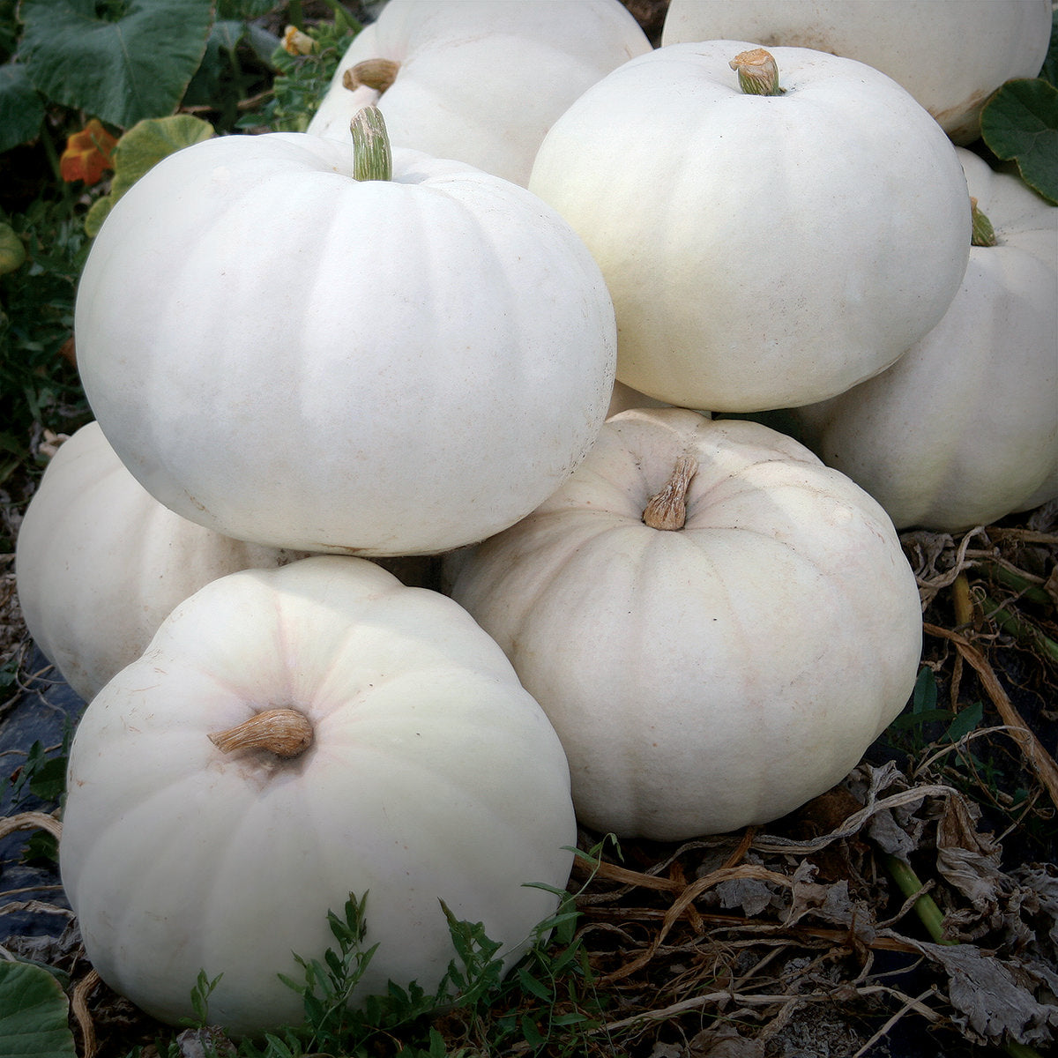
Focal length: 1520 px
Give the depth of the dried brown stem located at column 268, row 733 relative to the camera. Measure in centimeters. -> 70.2 centimeters.
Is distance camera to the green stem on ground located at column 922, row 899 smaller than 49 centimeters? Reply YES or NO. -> NO.
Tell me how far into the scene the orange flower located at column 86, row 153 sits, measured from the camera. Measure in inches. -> 52.8 inches.
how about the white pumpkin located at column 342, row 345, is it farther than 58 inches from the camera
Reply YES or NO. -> NO.
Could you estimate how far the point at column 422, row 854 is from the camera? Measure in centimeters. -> 69.9 centimeters.
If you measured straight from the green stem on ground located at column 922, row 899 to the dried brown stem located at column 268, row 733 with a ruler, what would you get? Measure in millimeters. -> 368 millimeters.
